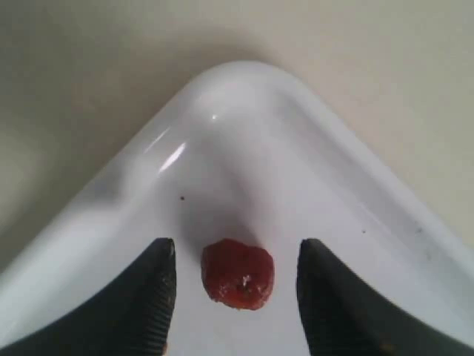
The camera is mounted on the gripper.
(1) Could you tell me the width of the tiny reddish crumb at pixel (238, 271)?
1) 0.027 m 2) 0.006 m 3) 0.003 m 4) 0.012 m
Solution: 1
